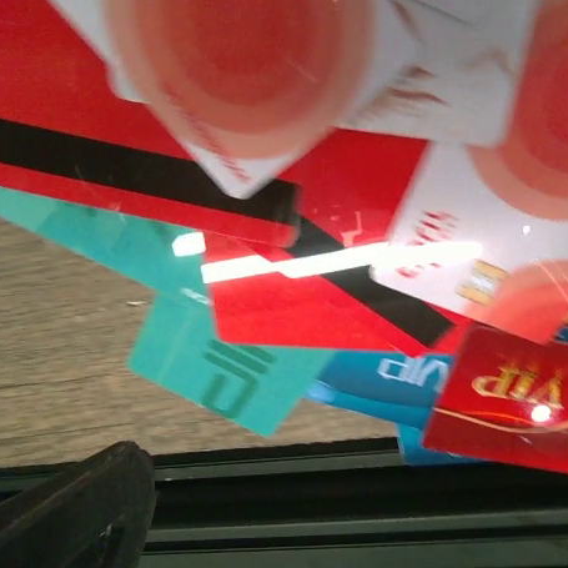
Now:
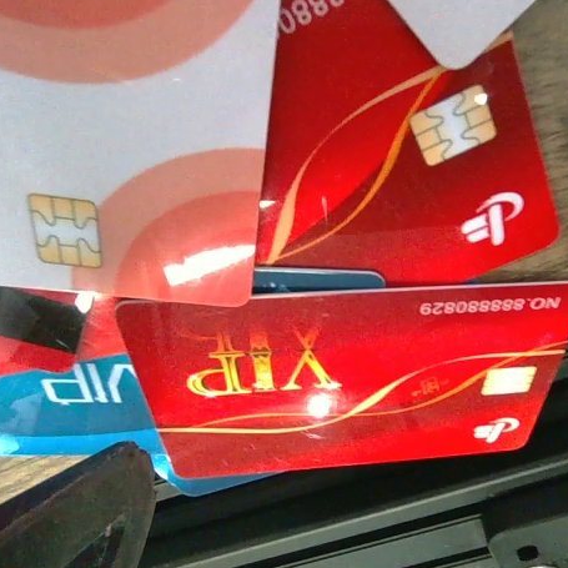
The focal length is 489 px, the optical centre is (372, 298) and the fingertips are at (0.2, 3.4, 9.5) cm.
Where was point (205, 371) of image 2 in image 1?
[491, 378]
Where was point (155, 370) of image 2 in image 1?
[465, 370]
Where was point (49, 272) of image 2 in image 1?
[457, 301]
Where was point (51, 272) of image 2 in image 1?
[458, 301]
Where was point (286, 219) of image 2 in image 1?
out of view
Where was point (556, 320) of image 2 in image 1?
out of view
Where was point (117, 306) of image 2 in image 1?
[477, 327]
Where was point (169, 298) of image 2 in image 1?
[508, 330]
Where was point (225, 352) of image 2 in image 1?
[511, 369]
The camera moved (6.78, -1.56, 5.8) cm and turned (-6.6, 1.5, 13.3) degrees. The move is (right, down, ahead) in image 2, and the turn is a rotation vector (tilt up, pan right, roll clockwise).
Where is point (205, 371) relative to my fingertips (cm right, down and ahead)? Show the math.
Match in image 1: (491, 378)
Lens distortion: small
Corrected for the turn = (491, 378) rotated by (6.6, -1.5, -13.3) degrees = (485, 294)
Shift in x = 485 - 205 = 280 px
Pixels from centre = 485 - 372 = 113 px
Depth = (focal length × move right - pixels from centre × move ahead) / shift = (489 × 6.78 - 113 × 5.8) / 280 = (3315.42 - 655.4) / 280 = 2660.02 / 280 = 9.5 cm
Right of the camera = (x - centre x) × depth / focal length = (205 - 372) × 9.5 / 489 = -3.2 cm
Down from the camera = (y - centre y) × depth / focal length = (371 - 298) × 9.5 / 489 = 1.4 cm
From the fingertips = (right, down, depth) - fingertips = (-3.2, 1.4, 9.5) - (0.2, 3.4, 9.5) = (-3.4, -2.0, 0.0) cm
Is that point where the fingertips would close? no
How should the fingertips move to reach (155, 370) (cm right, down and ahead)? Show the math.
Match in image 1: (465, 370)
Lens distortion: small
Corrected for the turn = (465, 370) rotated by (6.6, -1.5, -13.3) degrees = (459, 292)
Shift in x = 459 - 155 = 304 px
Pixels from centre = 459 - 372 = 87 px
Depth = (focal length × move right - pixels from centre × move ahead) / shift = (489 × 6.78 - 87 × 5.8) / 304 = (3315.42 - 504.6) / 304 = 2810.82 / 304 = 9.2 cm
Right of the camera = (x - centre x) × depth / focal length = (155 - 372) × 9.2 / 489 = -4.1 cm
Down from the camera = (y - centre y) × depth / focal length = (370 - 298) × 9.2 / 489 = 1.4 cm
From the fingertips = (right, down, depth) - fingertips = (-4.1, 1.4, 9.2) - (0.2, 3.4, 9.5) = (-4.3, -2.0, -0.3) cm
Is that point where the fingertips would close? no
